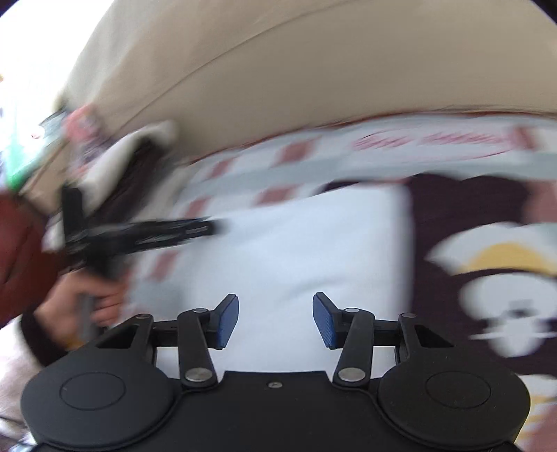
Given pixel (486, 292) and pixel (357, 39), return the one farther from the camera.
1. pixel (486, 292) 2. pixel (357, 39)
2. pixel (357, 39)
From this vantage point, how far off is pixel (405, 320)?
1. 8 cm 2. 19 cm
1. 8 cm
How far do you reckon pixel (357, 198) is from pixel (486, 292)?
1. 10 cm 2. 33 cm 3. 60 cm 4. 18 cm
4. 18 cm
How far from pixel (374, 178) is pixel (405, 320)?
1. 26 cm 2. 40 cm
1. 26 cm
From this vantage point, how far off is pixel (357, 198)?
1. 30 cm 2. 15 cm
1. 30 cm
